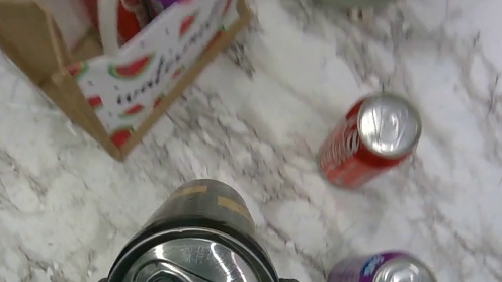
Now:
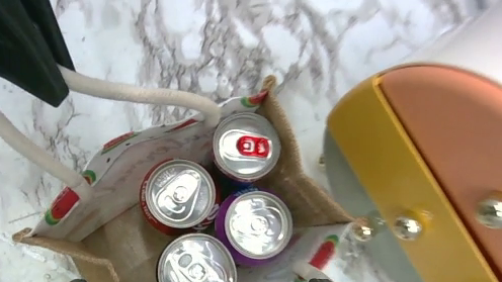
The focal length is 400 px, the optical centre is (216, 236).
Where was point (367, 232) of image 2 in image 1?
out of view
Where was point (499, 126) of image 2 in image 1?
out of view
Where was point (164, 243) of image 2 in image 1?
hidden
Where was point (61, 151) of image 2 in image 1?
hidden
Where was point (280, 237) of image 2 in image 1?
out of view
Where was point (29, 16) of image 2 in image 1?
moved
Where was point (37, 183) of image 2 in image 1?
hidden
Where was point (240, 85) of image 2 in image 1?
out of view
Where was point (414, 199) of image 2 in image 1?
out of view
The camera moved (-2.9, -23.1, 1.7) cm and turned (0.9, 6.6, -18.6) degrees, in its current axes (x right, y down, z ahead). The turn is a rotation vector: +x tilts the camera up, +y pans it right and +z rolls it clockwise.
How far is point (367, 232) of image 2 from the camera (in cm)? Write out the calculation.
Match in image 1: out of view, so can't triangulate
Depth by eye ~ 38.4 cm
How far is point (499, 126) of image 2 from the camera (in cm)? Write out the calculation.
Match in image 1: out of view, so can't triangulate
Depth by eye ~ 21.8 cm
